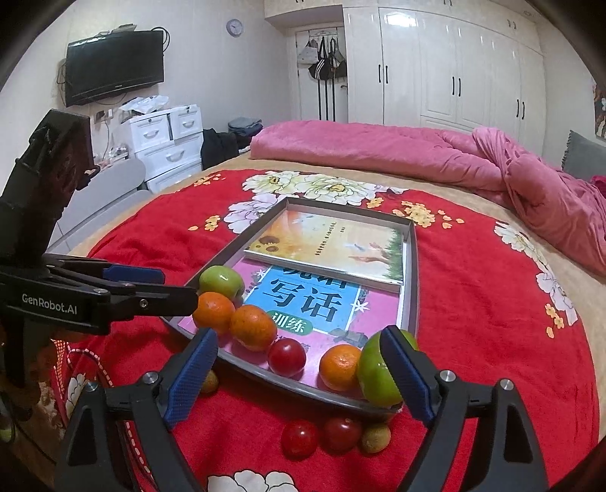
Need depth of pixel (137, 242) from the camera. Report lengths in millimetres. 342 mm, roughly.
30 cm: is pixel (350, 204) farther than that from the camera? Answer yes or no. yes
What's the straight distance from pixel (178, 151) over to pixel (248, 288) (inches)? approx 56.3 in
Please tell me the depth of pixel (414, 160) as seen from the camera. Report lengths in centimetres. Approximately 59.1 cm.
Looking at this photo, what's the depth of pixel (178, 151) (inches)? Maybe 48.4 in.
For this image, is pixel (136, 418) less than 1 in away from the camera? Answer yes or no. no
